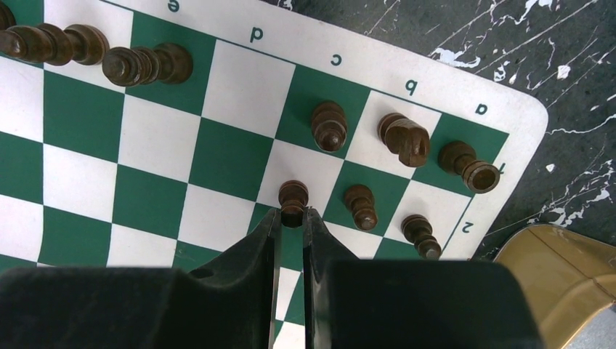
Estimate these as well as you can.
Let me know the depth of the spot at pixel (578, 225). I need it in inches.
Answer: 7.0
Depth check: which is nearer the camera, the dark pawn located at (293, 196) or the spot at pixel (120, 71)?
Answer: spot at pixel (120, 71)
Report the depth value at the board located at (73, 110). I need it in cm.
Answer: 15.1
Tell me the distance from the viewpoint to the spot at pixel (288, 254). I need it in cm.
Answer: 18.2
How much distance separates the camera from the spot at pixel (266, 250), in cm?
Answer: 9.5
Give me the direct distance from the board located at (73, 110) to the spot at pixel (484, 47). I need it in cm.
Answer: 19.6
